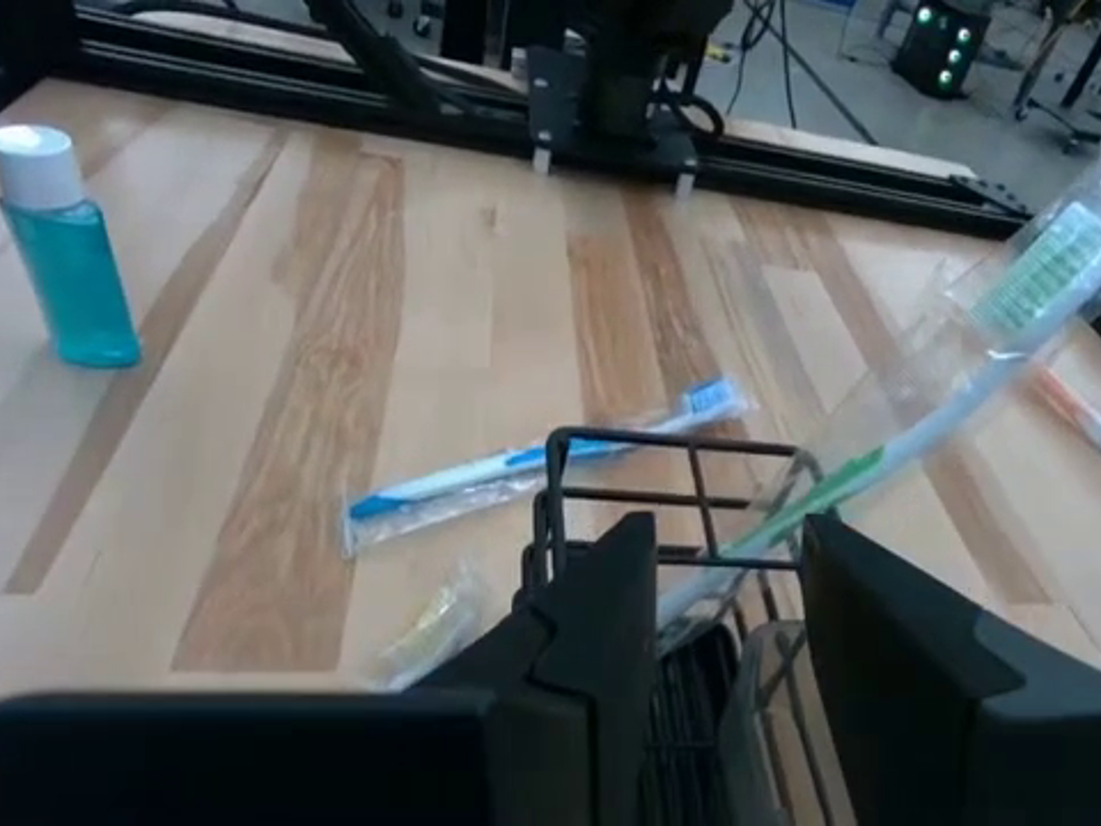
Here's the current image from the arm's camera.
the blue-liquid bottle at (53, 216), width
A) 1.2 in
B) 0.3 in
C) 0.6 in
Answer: A
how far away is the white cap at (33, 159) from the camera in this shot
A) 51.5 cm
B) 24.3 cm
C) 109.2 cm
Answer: B
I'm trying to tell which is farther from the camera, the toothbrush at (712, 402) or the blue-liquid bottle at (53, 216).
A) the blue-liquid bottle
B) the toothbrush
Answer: B
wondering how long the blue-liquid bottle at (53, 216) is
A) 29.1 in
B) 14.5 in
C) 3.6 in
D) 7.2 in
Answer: C
